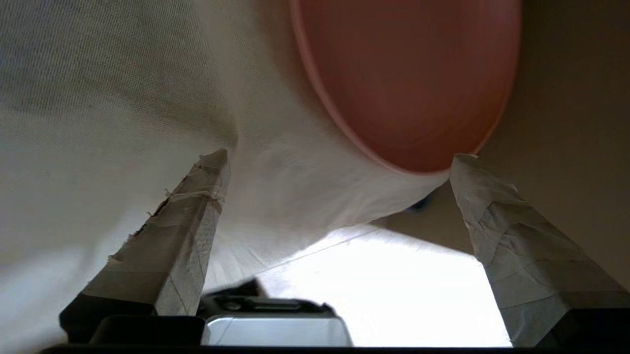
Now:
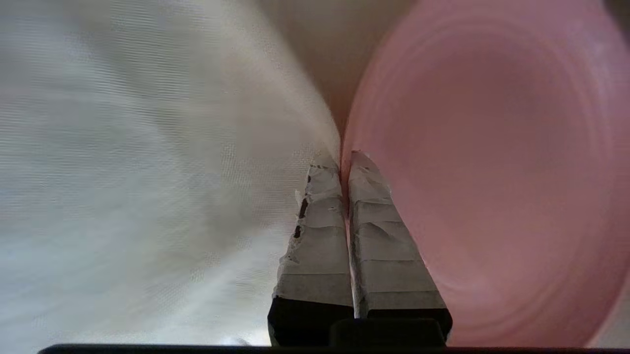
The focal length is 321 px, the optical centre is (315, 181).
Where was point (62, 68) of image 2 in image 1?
out of view
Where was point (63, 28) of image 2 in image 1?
out of view
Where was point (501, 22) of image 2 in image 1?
out of view
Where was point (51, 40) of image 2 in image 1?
out of view
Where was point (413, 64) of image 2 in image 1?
out of view
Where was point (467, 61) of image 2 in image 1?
out of view
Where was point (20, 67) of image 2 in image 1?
out of view
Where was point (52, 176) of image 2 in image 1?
out of view
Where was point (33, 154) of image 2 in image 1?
out of view
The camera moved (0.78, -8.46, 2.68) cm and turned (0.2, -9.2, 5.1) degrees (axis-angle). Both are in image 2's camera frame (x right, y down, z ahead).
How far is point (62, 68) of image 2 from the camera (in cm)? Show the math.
Same point in image 1: out of view, so can't triangulate
Depth by eye ~ 9.7 cm
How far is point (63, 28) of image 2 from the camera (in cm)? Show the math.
Same point in image 1: out of view, so can't triangulate
Depth by eye ~ 9.5 cm
